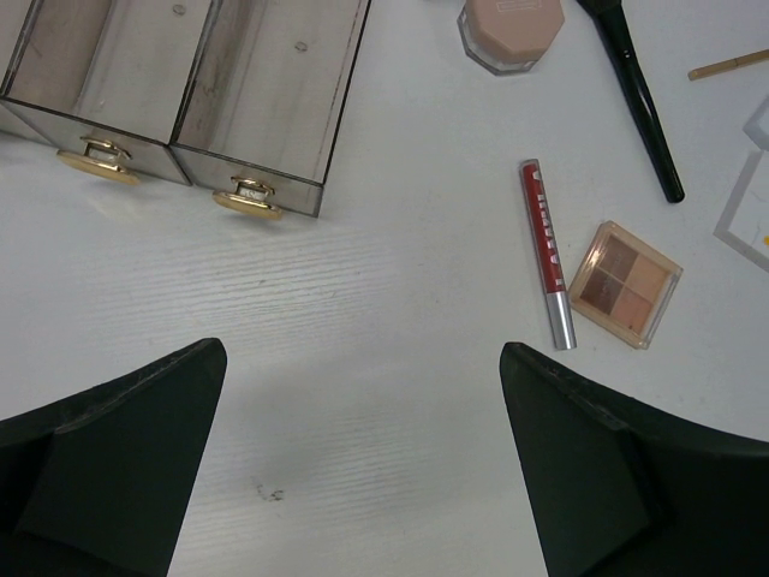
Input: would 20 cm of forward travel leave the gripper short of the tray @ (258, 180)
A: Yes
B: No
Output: B
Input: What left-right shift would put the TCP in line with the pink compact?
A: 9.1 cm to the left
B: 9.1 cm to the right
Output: B
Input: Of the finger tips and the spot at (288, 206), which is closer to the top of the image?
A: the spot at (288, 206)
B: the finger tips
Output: A
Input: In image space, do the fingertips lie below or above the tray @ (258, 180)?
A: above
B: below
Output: B
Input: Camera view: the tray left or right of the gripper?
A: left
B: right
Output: A
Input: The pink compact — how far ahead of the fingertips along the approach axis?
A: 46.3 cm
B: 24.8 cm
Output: B
